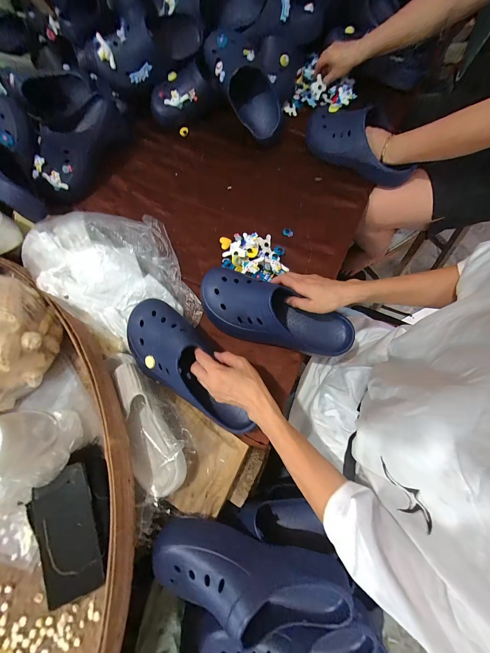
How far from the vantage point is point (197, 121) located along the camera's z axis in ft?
2.427

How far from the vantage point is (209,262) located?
0.605m

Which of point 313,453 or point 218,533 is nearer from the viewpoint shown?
point 313,453

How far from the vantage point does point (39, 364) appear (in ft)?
1.463

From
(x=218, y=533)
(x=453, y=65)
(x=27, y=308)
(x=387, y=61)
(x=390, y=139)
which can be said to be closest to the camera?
(x=218, y=533)

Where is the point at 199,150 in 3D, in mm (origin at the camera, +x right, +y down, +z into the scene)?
(-130, -503, 720)

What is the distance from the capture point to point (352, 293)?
0.411m

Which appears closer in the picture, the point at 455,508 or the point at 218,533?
the point at 455,508

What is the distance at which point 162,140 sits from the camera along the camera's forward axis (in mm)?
749

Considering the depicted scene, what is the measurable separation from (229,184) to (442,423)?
0.704 m

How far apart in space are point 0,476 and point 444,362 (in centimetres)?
52.6

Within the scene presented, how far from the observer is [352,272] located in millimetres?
1106

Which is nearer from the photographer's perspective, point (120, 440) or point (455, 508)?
point (455, 508)

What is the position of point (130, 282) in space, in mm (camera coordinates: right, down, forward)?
(-231, -89, 506)

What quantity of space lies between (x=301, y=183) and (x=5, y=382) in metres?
0.779

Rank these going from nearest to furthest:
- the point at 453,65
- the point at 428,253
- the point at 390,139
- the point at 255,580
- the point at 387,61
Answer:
the point at 255,580
the point at 390,139
the point at 387,61
the point at 453,65
the point at 428,253

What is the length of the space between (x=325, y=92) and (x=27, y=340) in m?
0.979

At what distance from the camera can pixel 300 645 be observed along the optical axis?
35.7 centimetres

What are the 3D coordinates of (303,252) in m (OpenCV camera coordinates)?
(0.137, -0.173, 0.591)

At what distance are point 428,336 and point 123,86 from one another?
96.7 centimetres

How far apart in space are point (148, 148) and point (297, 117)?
443 millimetres

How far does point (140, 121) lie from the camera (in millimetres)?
772

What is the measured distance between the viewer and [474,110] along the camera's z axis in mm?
476
